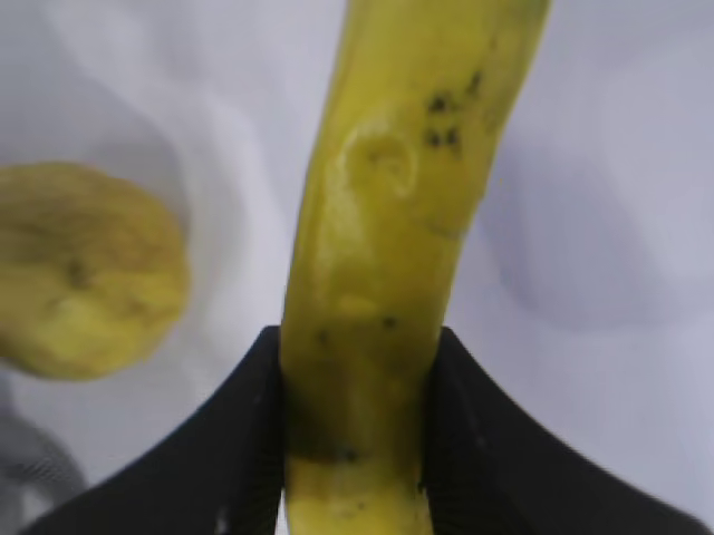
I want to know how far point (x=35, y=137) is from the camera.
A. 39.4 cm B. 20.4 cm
B
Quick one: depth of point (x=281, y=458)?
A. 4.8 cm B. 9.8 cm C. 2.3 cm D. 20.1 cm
B
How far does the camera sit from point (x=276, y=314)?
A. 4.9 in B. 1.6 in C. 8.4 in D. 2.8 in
C
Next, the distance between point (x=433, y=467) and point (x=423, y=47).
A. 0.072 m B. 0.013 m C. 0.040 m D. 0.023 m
A
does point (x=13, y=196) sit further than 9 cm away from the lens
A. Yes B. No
A
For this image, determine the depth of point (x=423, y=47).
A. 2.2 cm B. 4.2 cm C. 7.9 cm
C
